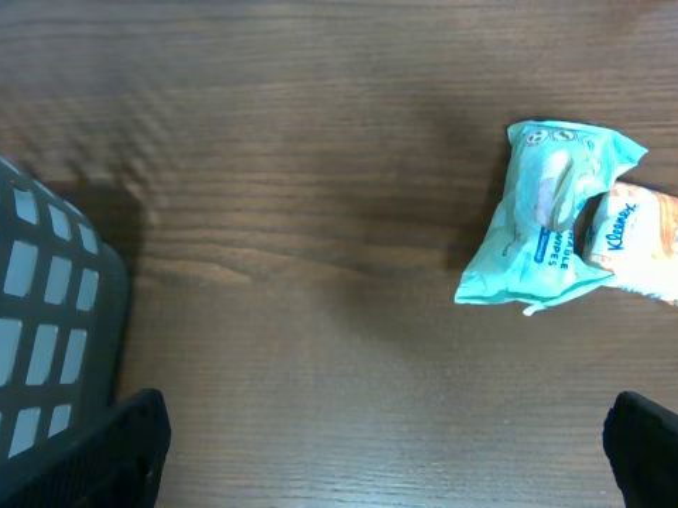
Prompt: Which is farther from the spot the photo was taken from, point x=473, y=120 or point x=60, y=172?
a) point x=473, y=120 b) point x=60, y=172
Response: b)

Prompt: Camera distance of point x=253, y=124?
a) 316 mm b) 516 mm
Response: a)

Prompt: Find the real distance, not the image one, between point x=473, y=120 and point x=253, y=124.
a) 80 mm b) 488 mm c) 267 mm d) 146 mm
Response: d)

